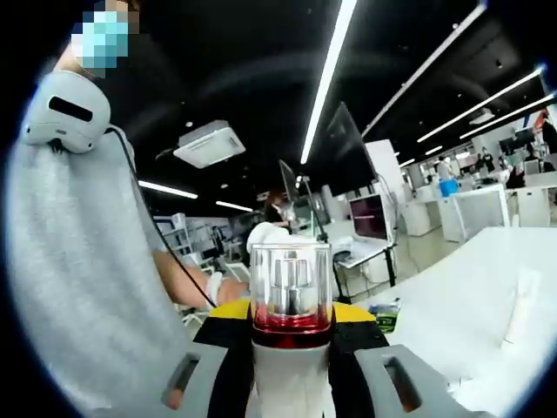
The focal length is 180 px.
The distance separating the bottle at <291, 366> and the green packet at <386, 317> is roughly 21 in.
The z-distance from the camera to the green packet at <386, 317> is 18 in.
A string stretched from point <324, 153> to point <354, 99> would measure 95 in.
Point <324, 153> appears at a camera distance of 44 in.
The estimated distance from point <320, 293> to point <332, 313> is 1 in.
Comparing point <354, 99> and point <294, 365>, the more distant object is point <354, 99>.
